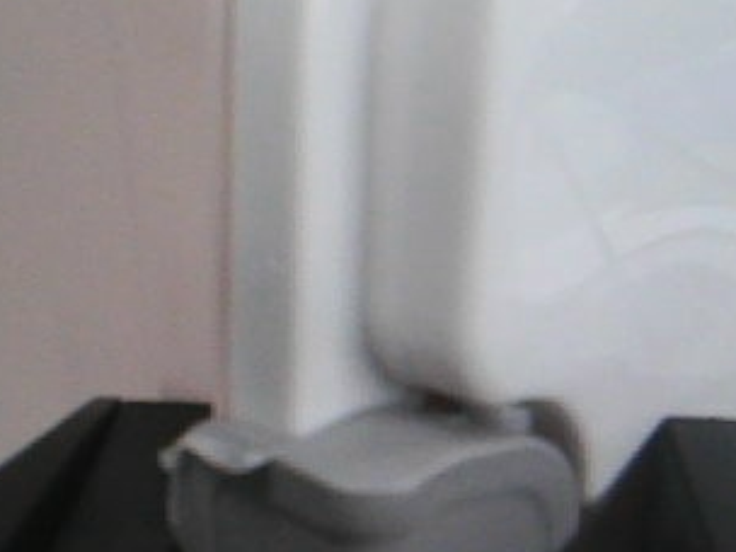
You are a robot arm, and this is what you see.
the surface at x=124, y=407 distance from the surface at x=6, y=257 (centimeters): 2.3
the surface at x=502, y=253 range from camera (centimeters): 9.6
depth of the surface at x=693, y=69 (centimeters): 10.7
depth of the surface at x=565, y=158 (centimeters): 9.9
the surface at x=347, y=211 distance from viewpoint (centimeters): 9.5
estimated depth of the surface at x=163, y=386 (centimeters): 11.0
distance camera to the surface at x=6, y=257 (centimeters): 12.0
range the surface at x=163, y=386 to the surface at x=565, y=158 (centimeters): 4.2
